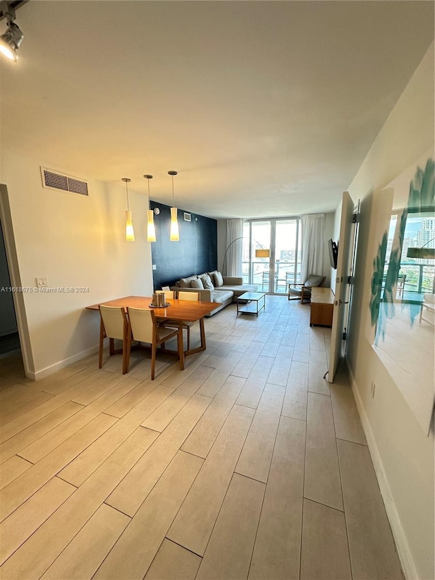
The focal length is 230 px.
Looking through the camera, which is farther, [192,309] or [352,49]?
[192,309]

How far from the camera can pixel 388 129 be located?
1.76 meters

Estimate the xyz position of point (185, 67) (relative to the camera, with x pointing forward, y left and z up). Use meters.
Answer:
(1.27, 0.18, 1.22)

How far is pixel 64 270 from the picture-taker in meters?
2.93

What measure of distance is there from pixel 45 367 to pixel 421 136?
3940 mm

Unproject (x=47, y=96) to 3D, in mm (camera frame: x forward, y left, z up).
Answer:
(1503, 1105, 1257)

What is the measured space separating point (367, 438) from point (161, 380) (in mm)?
2030

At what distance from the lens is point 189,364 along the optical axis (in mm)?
3062

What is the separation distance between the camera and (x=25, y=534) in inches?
49.4

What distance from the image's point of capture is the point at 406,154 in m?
1.42

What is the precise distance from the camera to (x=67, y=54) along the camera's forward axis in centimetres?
119

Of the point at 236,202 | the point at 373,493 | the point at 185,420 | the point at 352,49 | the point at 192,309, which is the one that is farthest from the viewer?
the point at 236,202

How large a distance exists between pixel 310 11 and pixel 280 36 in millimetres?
154

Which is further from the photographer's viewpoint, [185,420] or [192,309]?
[192,309]

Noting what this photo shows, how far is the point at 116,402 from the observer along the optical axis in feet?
7.61

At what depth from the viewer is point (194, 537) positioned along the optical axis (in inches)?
48.5

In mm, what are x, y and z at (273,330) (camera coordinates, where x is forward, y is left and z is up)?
(4363, -1056, -755)

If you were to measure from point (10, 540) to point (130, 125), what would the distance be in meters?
2.74

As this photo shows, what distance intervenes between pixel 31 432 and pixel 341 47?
3323 millimetres

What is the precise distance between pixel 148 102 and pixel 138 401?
252cm

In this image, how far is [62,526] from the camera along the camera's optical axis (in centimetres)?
129

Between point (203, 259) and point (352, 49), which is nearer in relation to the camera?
point (352, 49)

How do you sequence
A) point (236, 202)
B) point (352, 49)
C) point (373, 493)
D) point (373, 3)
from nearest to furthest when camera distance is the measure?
point (373, 3) → point (352, 49) → point (373, 493) → point (236, 202)
